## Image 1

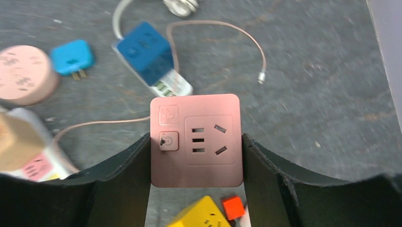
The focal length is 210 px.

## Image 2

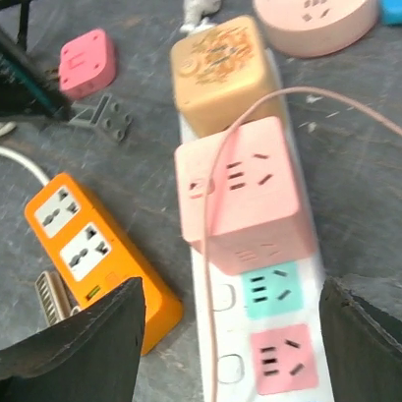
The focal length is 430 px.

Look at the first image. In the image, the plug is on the left.
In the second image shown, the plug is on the right.
